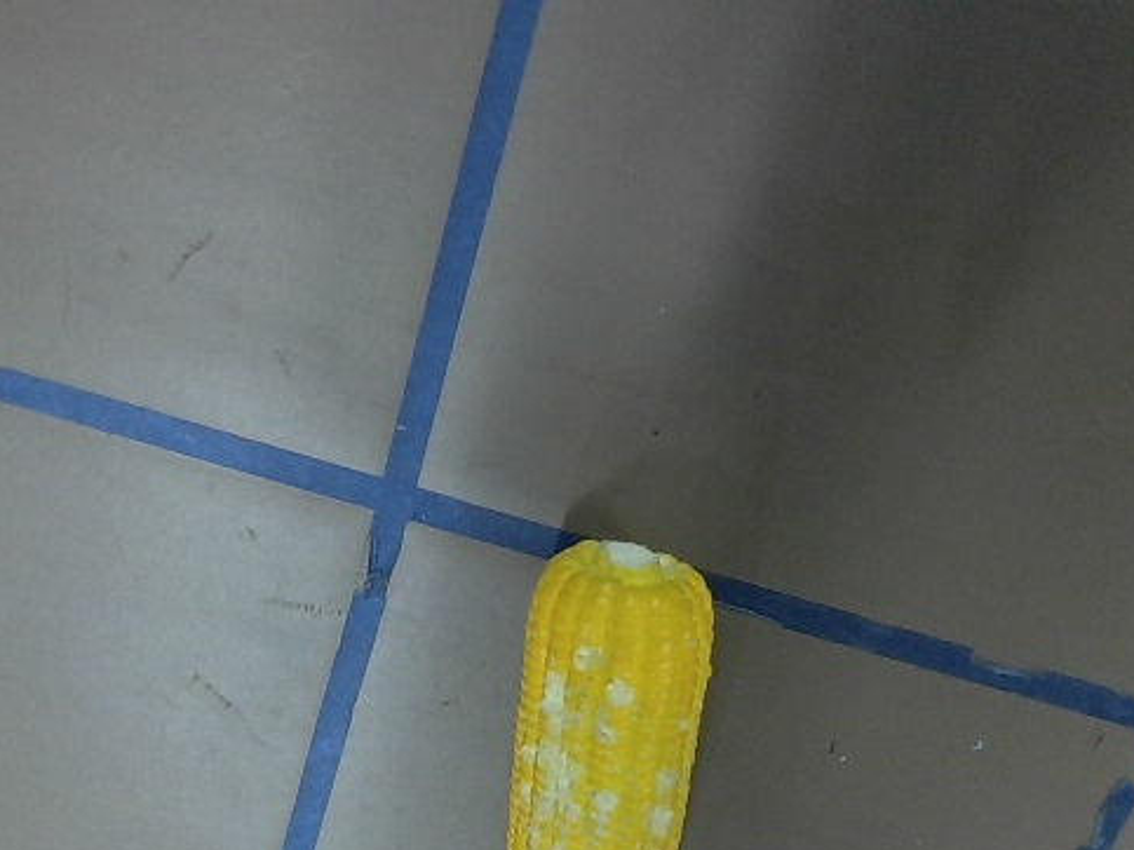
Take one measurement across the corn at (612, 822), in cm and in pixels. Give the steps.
Real span ≈ 4.5 cm
Opposite edges: (509, 812), (680, 830)
Span in the image = √((680 − 509)² + (830 − 812)²) = 172 px
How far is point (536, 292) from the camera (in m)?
0.27
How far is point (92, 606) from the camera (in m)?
0.30
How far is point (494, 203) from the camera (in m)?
0.26
